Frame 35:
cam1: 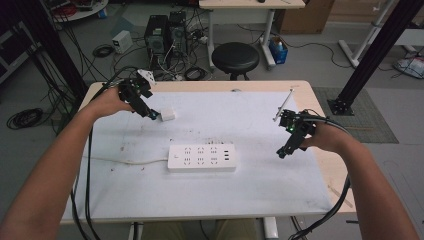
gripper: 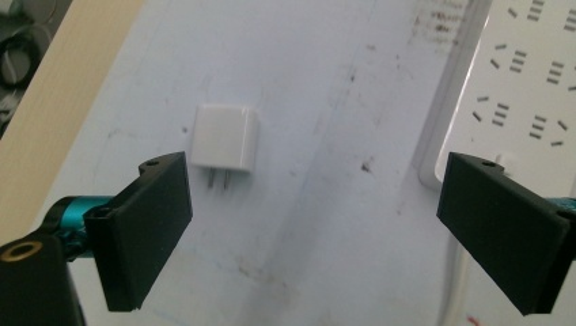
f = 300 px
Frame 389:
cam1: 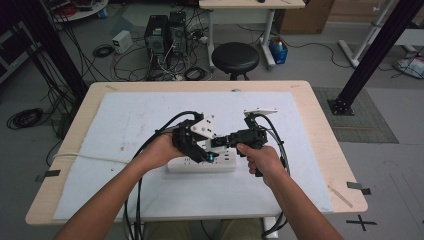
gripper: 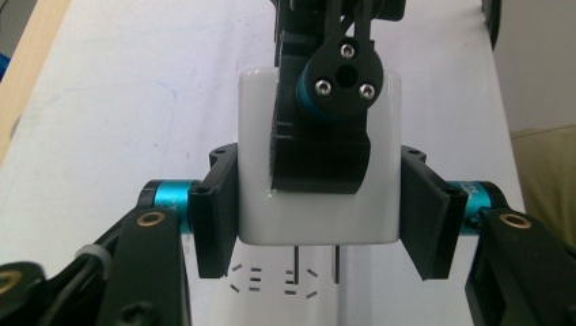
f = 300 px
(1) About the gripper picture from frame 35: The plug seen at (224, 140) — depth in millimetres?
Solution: 229
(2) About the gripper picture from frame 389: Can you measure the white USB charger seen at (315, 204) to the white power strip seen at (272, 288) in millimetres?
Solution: 139
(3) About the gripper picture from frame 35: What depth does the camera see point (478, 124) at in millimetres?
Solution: 205
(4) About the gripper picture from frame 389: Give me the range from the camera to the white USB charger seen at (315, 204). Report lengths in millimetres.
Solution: 82
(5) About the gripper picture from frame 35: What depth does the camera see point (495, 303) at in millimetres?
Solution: 213
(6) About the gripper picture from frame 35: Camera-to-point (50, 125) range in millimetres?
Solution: 273
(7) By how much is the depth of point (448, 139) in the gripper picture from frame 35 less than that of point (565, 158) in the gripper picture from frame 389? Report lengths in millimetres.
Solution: 113
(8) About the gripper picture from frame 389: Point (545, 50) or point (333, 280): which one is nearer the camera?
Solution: point (333, 280)
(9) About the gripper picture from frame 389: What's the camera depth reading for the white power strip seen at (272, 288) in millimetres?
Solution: 199
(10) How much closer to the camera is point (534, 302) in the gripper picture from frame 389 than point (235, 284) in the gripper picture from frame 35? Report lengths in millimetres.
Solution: 183
